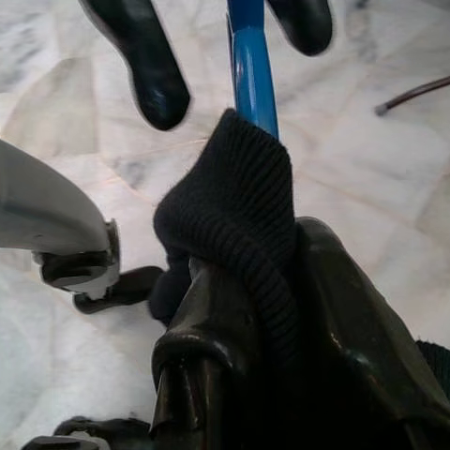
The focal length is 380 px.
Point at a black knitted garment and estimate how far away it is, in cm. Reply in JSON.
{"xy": [227, 216], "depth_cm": 6.8}
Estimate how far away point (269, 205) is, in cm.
6.9
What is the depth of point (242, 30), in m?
0.13
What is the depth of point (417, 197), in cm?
86.5
